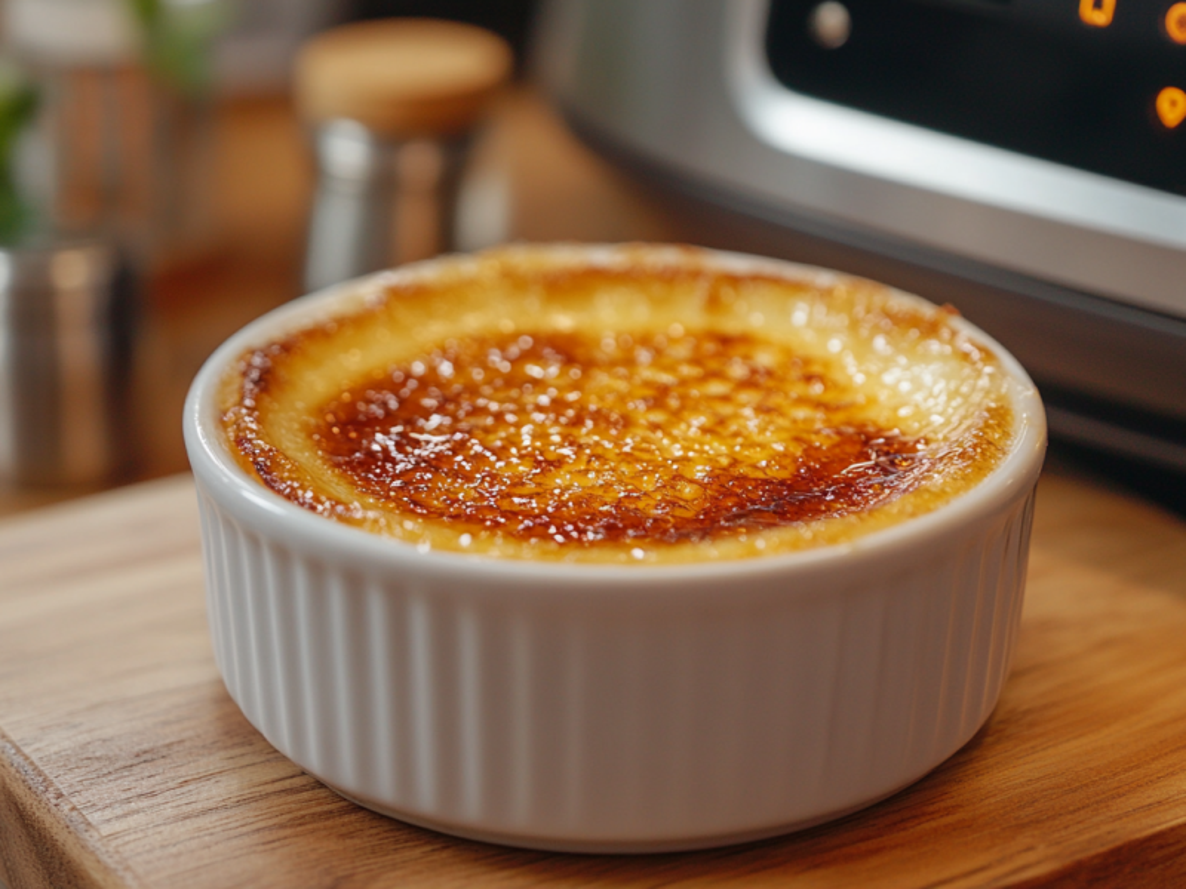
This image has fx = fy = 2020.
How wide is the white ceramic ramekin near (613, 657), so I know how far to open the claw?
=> 8.8 centimetres
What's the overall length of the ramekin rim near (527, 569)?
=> 9.6 centimetres
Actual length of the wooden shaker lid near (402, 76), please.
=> 4.3 centimetres
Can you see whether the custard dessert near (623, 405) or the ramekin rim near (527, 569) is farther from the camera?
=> The custard dessert
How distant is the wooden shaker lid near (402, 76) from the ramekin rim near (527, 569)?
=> 20.0 centimetres
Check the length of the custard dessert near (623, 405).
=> 10.4 centimetres
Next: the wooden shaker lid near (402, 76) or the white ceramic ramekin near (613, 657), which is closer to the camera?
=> The white ceramic ramekin
